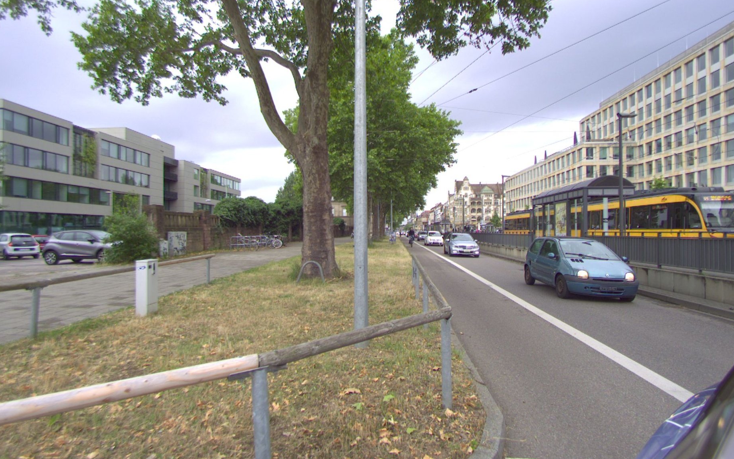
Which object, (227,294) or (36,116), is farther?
(36,116)

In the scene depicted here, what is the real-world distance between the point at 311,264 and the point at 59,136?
61.0 meters

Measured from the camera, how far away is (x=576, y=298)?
9.19 meters

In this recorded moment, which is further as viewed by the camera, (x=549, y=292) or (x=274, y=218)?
(x=274, y=218)

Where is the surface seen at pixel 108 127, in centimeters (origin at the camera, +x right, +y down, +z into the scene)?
(-4818, -1825, 7301)

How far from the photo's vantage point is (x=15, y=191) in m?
47.4

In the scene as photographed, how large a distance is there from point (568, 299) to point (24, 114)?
62.5 m

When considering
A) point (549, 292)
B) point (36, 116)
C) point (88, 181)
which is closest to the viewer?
point (549, 292)

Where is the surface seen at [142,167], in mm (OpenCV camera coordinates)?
(-40571, -10724, 70739)

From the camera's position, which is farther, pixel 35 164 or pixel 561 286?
pixel 35 164

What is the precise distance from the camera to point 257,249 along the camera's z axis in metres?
25.9

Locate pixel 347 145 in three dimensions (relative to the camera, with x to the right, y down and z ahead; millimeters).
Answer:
(-1430, -5822, 28514)

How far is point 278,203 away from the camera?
41.0 m

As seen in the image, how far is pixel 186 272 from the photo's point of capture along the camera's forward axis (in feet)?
42.3

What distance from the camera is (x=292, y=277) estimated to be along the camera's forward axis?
418 inches

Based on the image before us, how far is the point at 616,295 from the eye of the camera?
29.1ft

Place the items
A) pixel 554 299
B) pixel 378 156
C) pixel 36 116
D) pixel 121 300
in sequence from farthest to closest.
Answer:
pixel 36 116, pixel 378 156, pixel 554 299, pixel 121 300

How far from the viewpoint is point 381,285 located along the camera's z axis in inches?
391

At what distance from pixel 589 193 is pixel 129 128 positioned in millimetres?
81682

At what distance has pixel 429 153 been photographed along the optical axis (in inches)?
1148

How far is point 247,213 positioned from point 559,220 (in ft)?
69.2

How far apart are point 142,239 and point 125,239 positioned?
22.7 inches

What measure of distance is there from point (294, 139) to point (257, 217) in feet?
71.1
